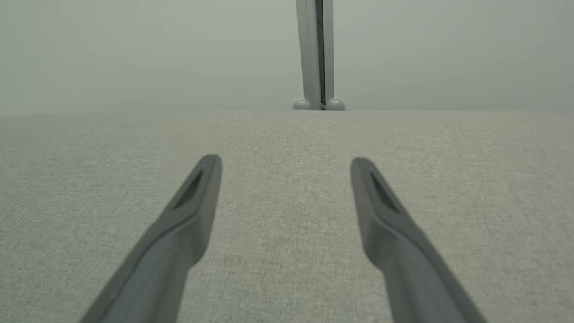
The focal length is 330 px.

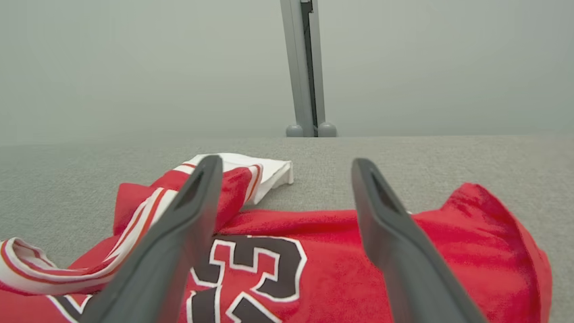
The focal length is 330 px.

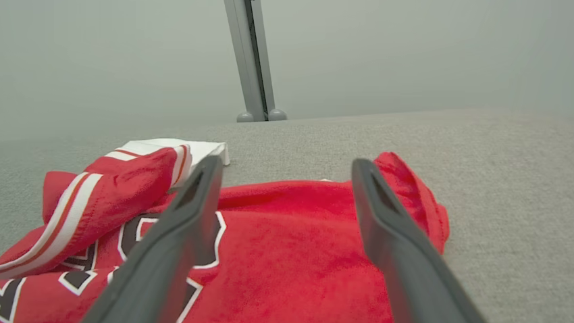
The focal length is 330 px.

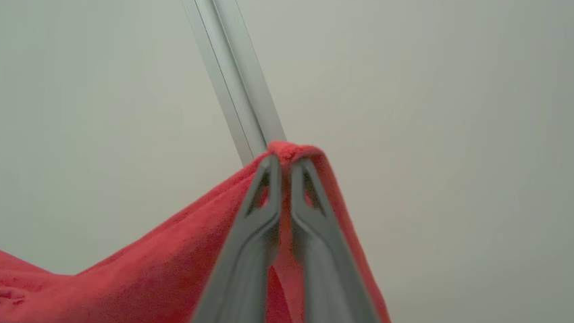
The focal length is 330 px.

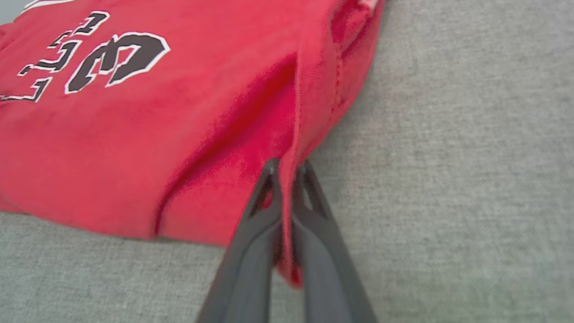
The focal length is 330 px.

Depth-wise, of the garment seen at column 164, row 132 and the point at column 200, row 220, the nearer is the point at column 200, row 220.
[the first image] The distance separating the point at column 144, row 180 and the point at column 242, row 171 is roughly 89 mm.
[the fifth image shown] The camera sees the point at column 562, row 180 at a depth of 92 mm.
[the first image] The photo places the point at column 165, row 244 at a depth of 73 mm.
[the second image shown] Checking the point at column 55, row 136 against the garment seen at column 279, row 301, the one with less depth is the garment seen at column 279, row 301.
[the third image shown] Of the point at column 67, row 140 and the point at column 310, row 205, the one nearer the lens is the point at column 310, row 205.
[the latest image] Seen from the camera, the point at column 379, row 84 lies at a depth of 129 mm.
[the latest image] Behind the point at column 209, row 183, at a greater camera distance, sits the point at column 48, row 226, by 25 mm.
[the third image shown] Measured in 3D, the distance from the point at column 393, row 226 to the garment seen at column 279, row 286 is 123 mm.
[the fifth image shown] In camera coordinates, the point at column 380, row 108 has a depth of 123 mm.
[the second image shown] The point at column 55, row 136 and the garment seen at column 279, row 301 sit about 960 mm from each other.
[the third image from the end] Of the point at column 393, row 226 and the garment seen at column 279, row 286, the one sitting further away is the garment seen at column 279, row 286.
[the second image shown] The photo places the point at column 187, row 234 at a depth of 78 mm.
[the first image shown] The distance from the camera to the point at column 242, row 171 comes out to 298 mm.
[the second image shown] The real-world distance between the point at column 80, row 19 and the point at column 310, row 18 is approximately 498 mm.
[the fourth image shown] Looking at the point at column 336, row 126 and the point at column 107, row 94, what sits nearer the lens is the point at column 336, row 126.
